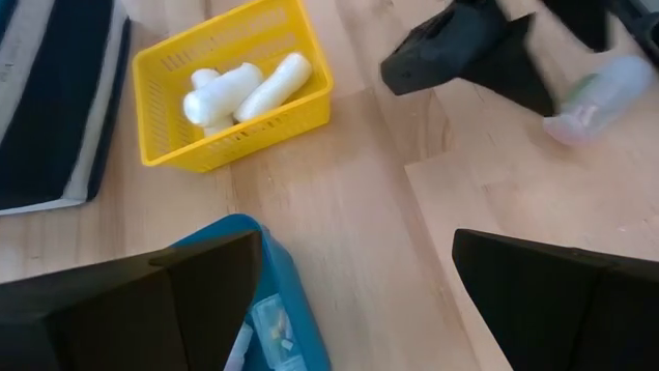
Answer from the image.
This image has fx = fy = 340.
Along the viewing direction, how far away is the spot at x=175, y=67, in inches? 11.9 inches
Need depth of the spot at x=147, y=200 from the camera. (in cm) 30.9 centimetres
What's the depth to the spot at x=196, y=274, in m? 0.072 metres
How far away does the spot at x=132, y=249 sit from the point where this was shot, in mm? 297 millimetres
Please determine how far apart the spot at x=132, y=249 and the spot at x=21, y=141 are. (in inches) 4.5 inches
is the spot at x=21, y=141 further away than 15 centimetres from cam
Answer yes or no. yes
